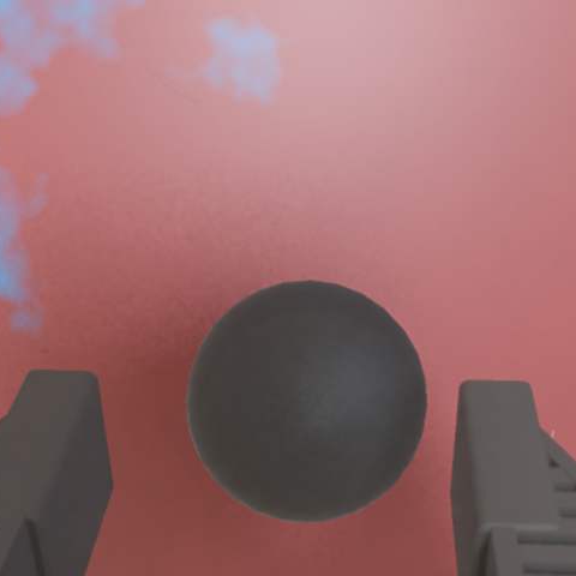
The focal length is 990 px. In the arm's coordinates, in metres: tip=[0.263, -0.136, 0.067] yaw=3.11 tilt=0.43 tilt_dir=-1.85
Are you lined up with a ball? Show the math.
Ball: at (306, 401)
Where the gripper would land: (276, 399)
Gap right in the picture ≈ 0.004 m
Gap up in the picture ≈ 0.000 m
Picture right, in the arm's axes = (cos(yaw), sin(yaw)) = (cos(3.11), sin(3.11)) = (-1.000, 0.032)
Picture up, in the arm's axes = (-sin(yaw), cos(yaw)) = (-0.032, -1.000)
Move = gap right × picture right + gap up × picture up = 0.004 × (-1.000, 0.032) + 0.000 × (-0.032, -1.000) = (-0.004, 0.000) m
Goal = tip + move = (0.263, -0.136) + (-0.004, 0.000) = (0.259, -0.136) m
Distance to move = √((-0.004)² + 0.000²) = 0.004 m
Lined up (within 0.02 m)? 0.004 < 0.02, so yes
